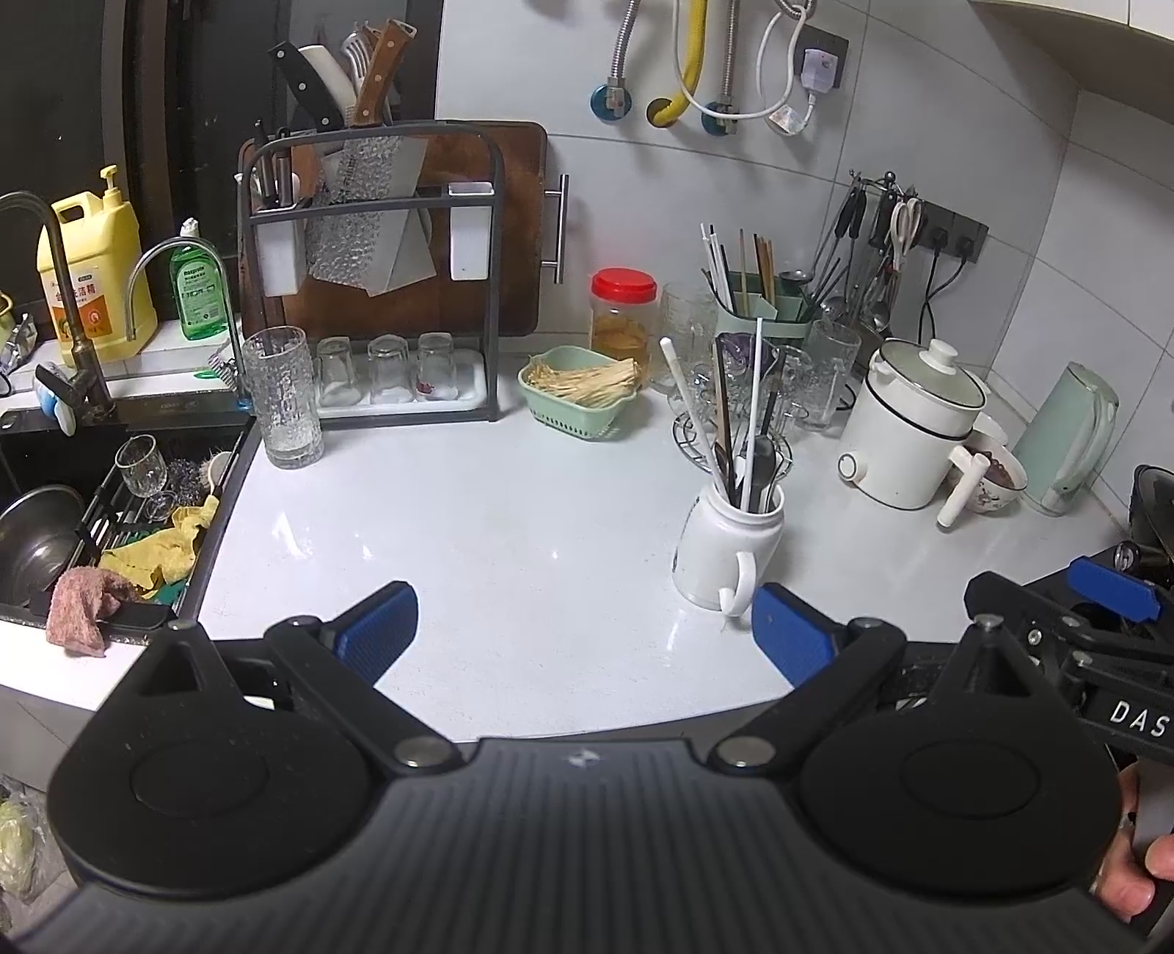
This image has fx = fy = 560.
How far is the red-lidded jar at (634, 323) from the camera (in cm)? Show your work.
Actual size ≈ 10.0 cm
Opposite edges: (591, 323), (659, 324)
Size in pixels = √((659 - 591)² + (324 - 323)²) = 68 px
Distance from the camera = focal length · actual size / size in pixels = 560 · 10.0 / 68 = 82.4 cm
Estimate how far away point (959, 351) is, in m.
1.021
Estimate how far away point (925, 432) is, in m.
0.598
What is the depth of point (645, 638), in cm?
49.5
